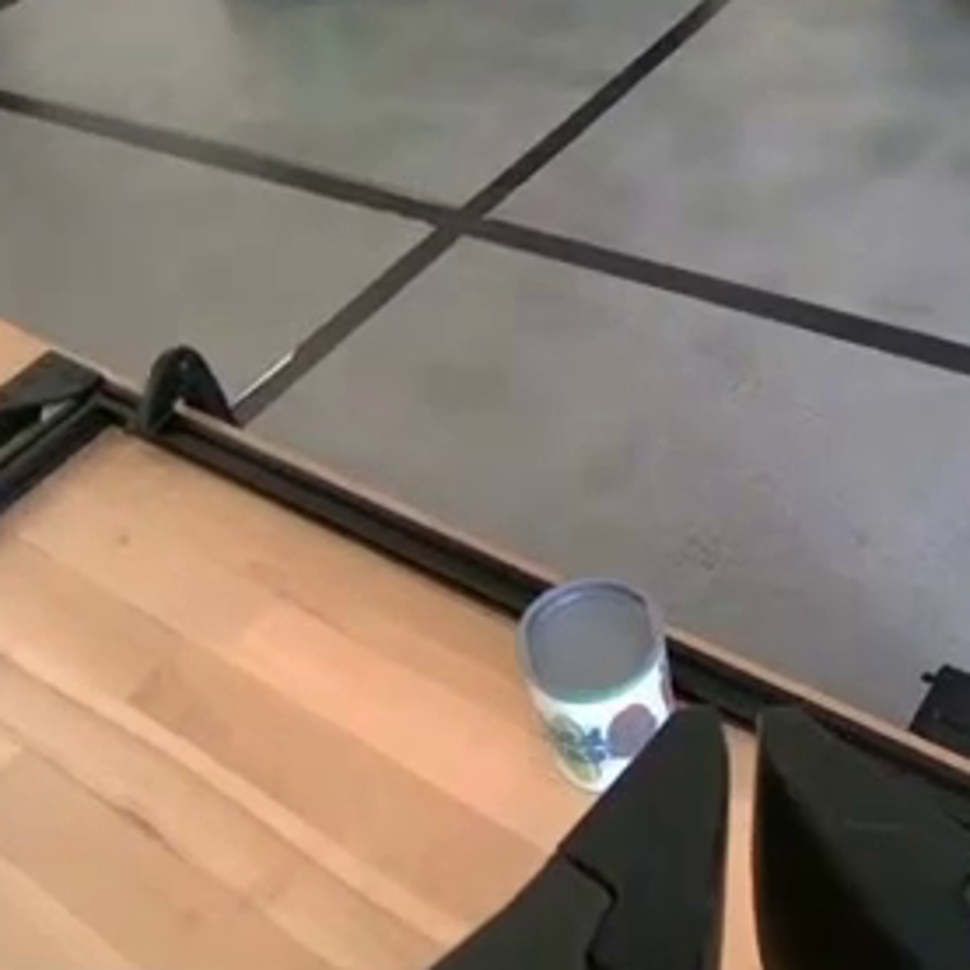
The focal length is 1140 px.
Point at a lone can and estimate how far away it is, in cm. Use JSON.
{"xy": [597, 684], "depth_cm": 48.4}
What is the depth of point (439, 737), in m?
0.568
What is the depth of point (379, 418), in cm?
205.2
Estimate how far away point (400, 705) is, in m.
0.583
